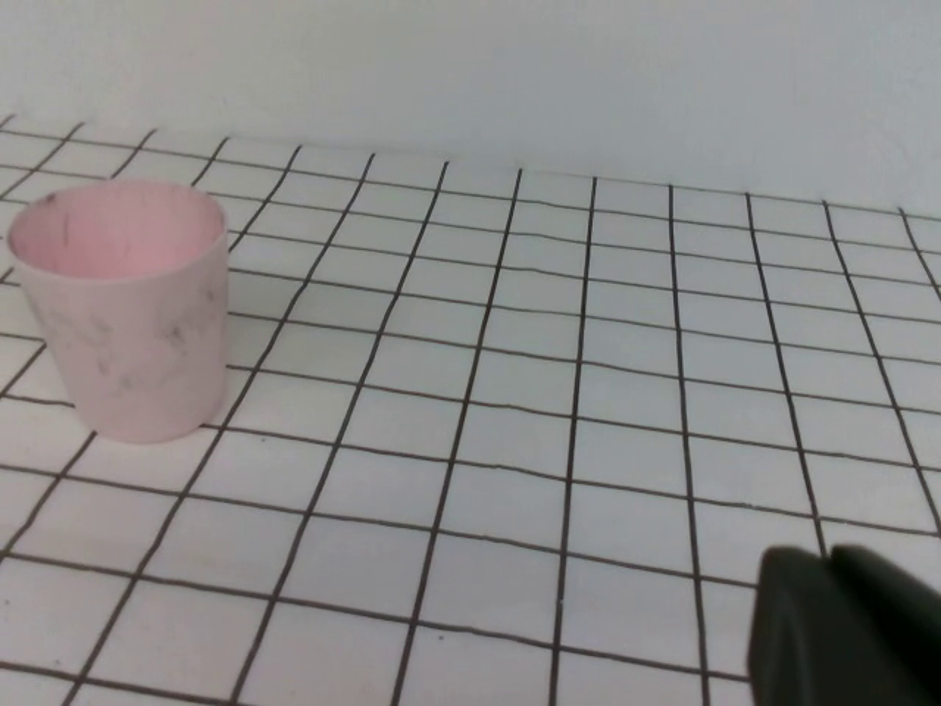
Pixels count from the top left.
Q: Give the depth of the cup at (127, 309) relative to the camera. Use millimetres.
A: 304 millimetres
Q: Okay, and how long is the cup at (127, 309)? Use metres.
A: 0.101 metres
